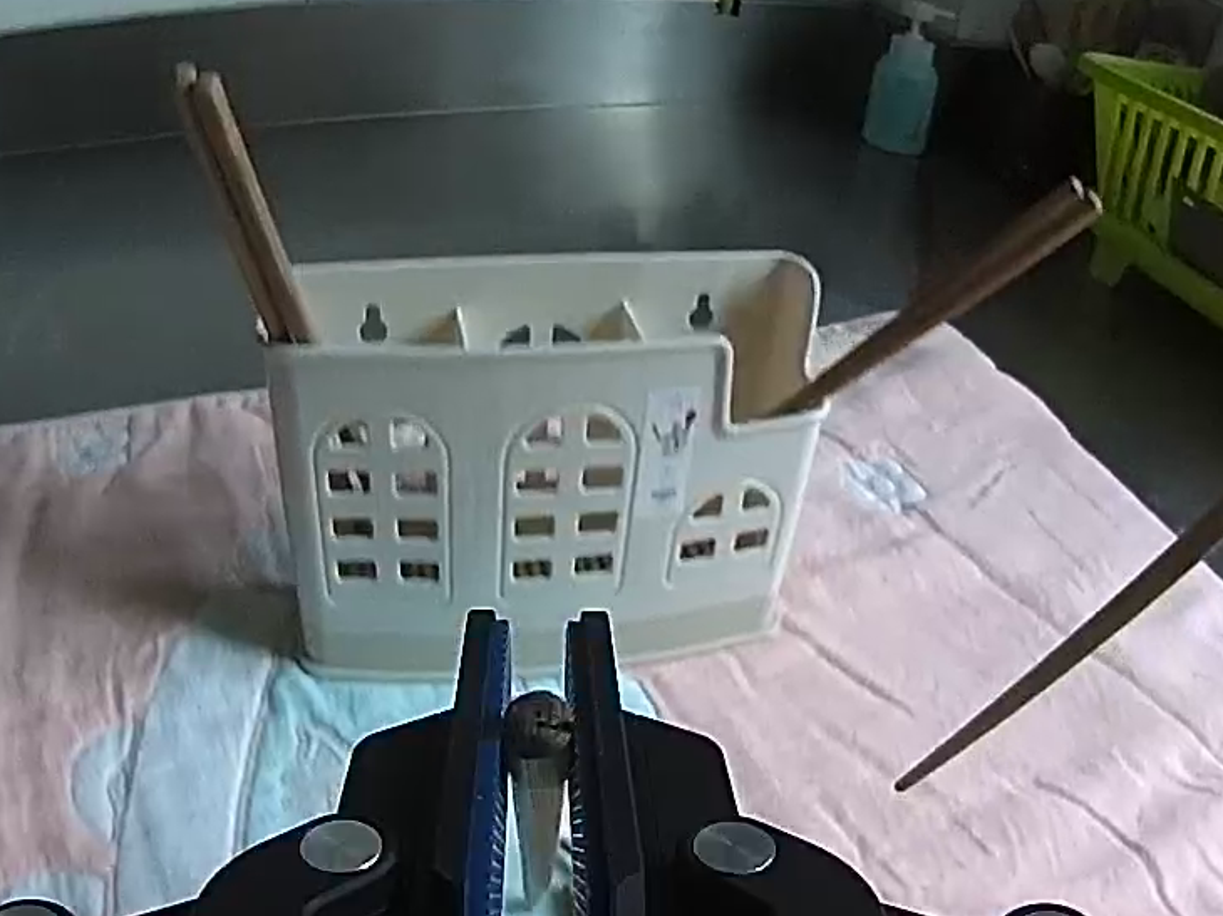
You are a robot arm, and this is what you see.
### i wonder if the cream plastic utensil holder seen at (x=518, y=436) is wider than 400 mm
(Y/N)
N

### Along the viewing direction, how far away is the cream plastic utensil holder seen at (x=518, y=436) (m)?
0.331 m

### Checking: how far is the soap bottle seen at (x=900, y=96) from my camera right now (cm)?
100.5 cm

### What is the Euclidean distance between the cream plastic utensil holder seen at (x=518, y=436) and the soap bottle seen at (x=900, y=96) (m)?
0.835 m

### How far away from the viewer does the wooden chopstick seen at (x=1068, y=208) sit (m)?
0.287 m

